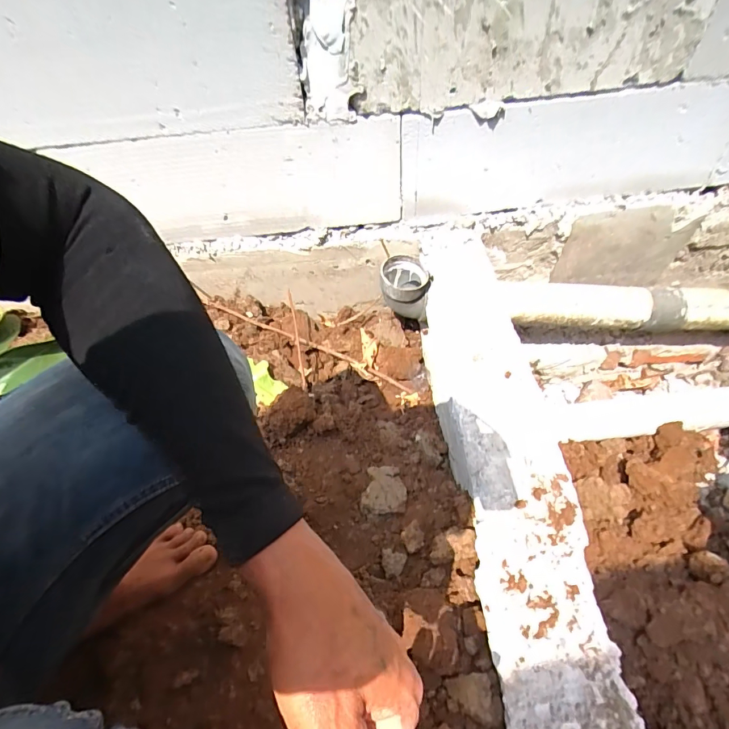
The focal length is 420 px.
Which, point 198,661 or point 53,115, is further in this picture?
point 53,115

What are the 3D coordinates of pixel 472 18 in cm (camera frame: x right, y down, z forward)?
(13.4, -42.9, 51.9)

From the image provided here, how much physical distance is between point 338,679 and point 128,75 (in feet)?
2.288

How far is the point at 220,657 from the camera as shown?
0.507 meters

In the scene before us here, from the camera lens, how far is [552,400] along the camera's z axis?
1012mm

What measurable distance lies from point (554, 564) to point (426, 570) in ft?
0.501

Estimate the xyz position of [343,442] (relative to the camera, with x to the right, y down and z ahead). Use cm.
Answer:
(-3.6, 13.1, 70.5)

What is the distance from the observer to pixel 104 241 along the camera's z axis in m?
0.232

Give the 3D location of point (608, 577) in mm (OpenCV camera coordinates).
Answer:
(380, 331, 651)

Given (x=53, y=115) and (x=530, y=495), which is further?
(x=53, y=115)

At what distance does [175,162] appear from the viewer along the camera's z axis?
0.654 meters

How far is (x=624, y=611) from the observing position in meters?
0.593

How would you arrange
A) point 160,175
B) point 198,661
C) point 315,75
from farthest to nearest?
point 160,175
point 315,75
point 198,661

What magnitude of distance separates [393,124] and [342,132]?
0.078 metres

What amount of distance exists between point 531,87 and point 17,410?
0.708 metres

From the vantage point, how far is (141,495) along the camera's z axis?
294mm

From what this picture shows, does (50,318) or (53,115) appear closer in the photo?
(50,318)

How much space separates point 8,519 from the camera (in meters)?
0.281

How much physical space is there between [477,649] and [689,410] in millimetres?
706

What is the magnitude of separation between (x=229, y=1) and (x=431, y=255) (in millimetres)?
470

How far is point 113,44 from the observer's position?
524 mm

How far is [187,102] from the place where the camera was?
58.4cm

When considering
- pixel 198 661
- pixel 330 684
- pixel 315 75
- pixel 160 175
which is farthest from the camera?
pixel 160 175
